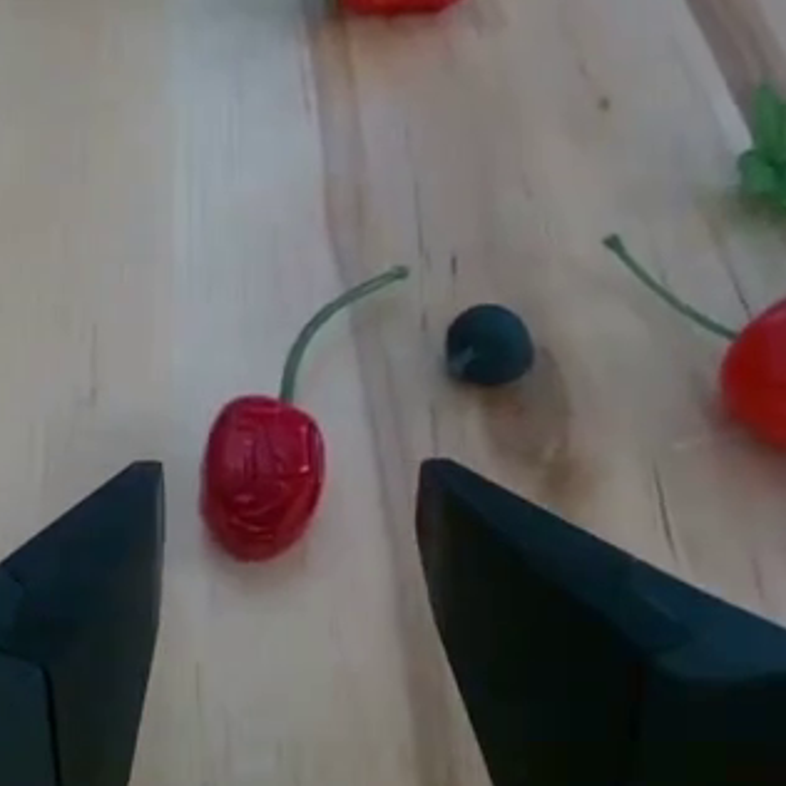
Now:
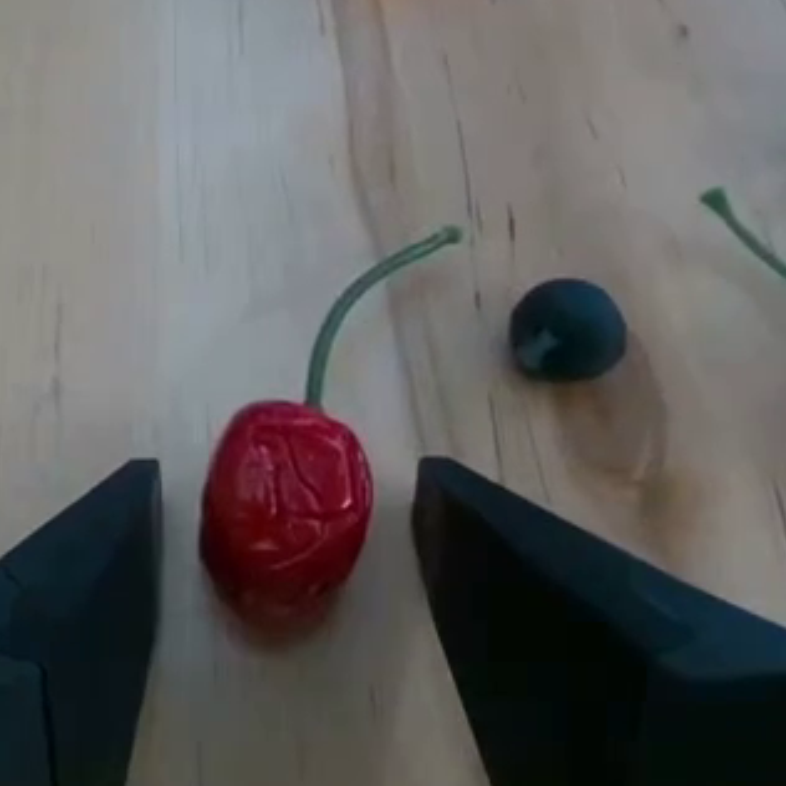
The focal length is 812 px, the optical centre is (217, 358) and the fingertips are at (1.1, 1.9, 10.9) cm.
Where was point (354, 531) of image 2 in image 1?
[313, 487]
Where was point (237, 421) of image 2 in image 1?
[225, 410]
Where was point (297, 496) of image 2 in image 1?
[268, 463]
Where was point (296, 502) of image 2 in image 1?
[268, 468]
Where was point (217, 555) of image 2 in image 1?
[210, 509]
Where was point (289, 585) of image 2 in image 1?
[265, 528]
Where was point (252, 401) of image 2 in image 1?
[237, 396]
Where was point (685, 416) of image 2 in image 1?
[584, 413]
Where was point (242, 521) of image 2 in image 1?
[228, 482]
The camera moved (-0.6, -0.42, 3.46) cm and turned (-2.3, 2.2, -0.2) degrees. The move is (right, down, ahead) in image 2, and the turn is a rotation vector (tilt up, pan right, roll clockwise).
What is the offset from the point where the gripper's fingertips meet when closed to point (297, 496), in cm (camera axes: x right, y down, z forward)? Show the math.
Match in image 1: (268, 463)
Lens distortion: small
With the camera's turn undone = (268, 463) rotated by (2.3, -2.2, 0.2) degrees = (236, 430)
Parallax in y = 430 - 496 = -66 px
Pixels from centre = 430 - 358 = 72 px
Depth = (focal length × move down - pixels from centre × move ahead) / parallax = (812 × (-0.42) - 72 × 3.46) / (-66) = (-341.04 - 249.12) / (-66) = -590.16 / (-66) = 8.9 cm
Right of the camera = (x - centre x) × depth / focal length = (297 - 217) × 8.9 / 812 = 0.9 cm
Down from the camera = (y - centre y) × depth / focal length = (496 - 358) × 8.9 / 812 = 1.5 cm
Offset = (right, down, depth) - fingertips = (0.9, 1.5, 8.9) - (1.1, 1.9, 10.9) = (-0.2, -0.4, -2.0) cm
Between the fingers? maybe
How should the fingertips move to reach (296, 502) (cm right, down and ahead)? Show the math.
Match in image 1: (268, 468)
Lens distortion: small
With the camera's turn undone = (268, 468) rotated by (2.3, -2.2, 0.2) degrees = (236, 435)
Parallax in y = 435 - 502 = -67 px
Pixels from centre = 435 - 358 = 77 px
Depth = (focal length × move down - pixels from centre × move ahead) / parallax = (812 × (-0.42) - 77 × 3.46) / (-67) = (-341.04 - 266.42) / (-67) = -607.46 / (-67) = 9.1 cm
Right of the camera = (x - centre x) × depth / focal length = (296 - 217) × 9.1 / 812 = 0.9 cm
Down from the camera = (y - centre y) × depth / focal length = (502 - 358) × 9.1 / 812 = 1.6 cm
Offset = (right, down, depth) - fingertips = (0.9, 1.6, 9.1) - (1.1, 1.9, 10.9) = (-0.2, -0.3, -1.8) cm
Between the fingers? yes
